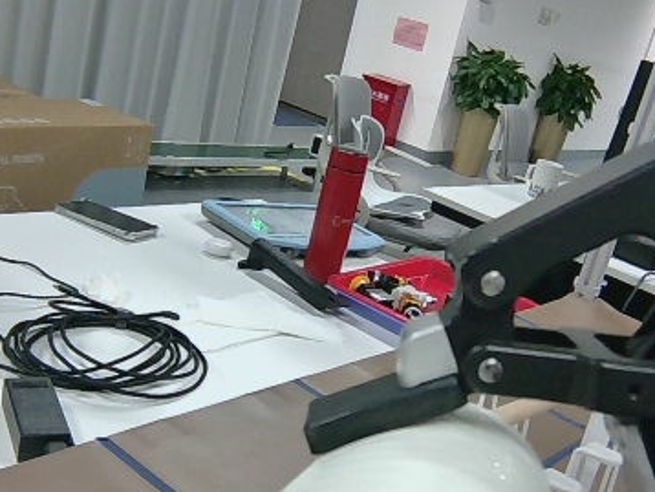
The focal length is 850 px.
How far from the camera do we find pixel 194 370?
3.294ft

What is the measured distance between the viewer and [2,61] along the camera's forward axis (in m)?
3.685

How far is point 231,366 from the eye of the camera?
3.399 feet

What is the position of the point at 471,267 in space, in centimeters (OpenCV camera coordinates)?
(3.1, 0.5, 18.5)

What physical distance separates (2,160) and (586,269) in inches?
85.14

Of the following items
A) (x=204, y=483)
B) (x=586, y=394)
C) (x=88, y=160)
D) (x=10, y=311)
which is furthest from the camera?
(x=88, y=160)

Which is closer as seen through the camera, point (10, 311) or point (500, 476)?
point (500, 476)

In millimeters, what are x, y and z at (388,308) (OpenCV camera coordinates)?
(91, 93, 1258)

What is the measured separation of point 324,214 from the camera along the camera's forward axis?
134.9 cm

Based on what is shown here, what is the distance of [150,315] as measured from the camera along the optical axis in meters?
1.059

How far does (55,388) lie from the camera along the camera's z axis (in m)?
0.897

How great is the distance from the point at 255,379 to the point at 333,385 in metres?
0.165

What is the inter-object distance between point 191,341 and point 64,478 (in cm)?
44.6

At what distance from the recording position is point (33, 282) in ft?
3.706

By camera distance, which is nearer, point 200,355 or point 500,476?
point 500,476

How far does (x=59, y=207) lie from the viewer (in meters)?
1.409

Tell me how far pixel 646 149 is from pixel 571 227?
2.9cm

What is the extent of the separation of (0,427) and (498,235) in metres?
0.735

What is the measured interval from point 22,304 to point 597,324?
0.803 metres

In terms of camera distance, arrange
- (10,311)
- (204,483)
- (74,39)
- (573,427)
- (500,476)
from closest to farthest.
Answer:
(500,476)
(204,483)
(573,427)
(10,311)
(74,39)

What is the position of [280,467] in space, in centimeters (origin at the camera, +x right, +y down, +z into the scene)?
(-4.0, 18.9, 72.0)

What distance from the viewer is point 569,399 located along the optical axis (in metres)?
0.186

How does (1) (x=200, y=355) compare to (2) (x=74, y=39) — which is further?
(2) (x=74, y=39)
